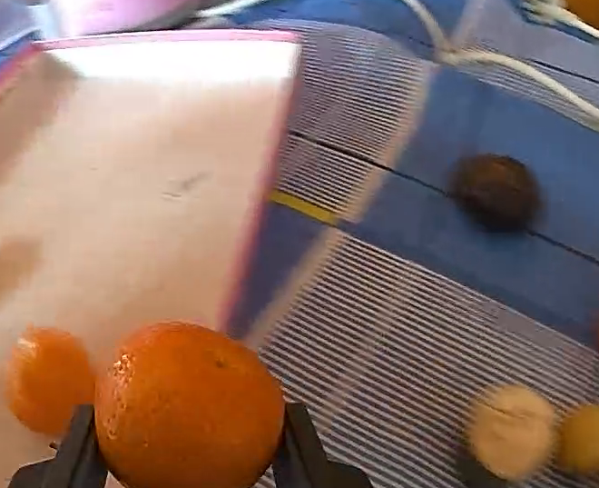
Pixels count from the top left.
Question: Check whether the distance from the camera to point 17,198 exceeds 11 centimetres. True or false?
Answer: True

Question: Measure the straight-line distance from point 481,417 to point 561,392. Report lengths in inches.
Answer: Around 2.2 inches

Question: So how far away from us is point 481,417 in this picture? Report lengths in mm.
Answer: Around 168 millimetres

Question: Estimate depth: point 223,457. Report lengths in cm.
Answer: Around 9.7 centimetres

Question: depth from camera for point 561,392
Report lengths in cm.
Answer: Around 20.0 centimetres

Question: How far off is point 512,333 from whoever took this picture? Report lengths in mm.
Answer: Around 219 millimetres

